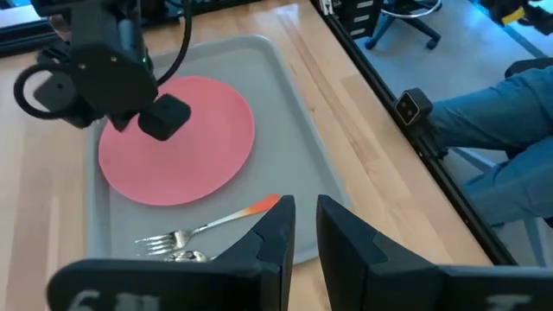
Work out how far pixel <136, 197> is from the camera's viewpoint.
Maybe 15.8 in.

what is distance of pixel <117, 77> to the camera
That's 9.5 in.

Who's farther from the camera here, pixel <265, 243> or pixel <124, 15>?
Farther: pixel <124, 15>

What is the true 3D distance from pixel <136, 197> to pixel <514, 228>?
I'd say 60.8 in.

